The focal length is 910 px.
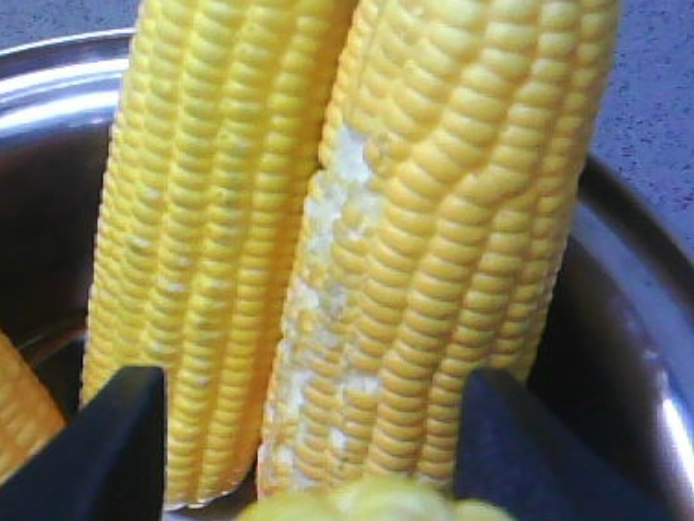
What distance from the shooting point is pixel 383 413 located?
0.173m

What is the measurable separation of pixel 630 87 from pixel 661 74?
1.6 centimetres

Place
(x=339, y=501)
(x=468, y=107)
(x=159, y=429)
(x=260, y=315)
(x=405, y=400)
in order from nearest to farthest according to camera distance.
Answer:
(x=339, y=501)
(x=159, y=429)
(x=468, y=107)
(x=405, y=400)
(x=260, y=315)

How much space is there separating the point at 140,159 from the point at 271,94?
0.102 ft

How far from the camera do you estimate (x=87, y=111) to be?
21.9cm

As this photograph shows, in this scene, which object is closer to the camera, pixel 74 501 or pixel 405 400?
pixel 74 501

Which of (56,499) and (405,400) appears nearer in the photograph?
(56,499)

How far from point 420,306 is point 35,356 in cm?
13.3

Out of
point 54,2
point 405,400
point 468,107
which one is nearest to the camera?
point 468,107

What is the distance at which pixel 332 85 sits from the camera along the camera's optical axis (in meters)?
0.167

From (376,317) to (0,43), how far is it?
0.359 meters

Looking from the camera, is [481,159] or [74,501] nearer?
[74,501]

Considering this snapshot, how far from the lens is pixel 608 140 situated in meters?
0.382

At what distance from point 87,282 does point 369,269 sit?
11.0cm

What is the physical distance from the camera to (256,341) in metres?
0.196

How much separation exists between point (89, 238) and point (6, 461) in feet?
0.211

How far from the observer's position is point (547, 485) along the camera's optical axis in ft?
0.295

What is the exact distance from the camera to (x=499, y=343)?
0.532 feet

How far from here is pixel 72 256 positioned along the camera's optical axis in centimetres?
23.7

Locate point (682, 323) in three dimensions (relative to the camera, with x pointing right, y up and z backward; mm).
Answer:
(61, -11, -169)

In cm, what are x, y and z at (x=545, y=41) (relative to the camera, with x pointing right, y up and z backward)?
(3.0, 3.3, -13.5)

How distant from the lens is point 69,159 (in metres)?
0.223

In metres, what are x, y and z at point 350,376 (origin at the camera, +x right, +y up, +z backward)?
(0.001, -0.022, -0.174)
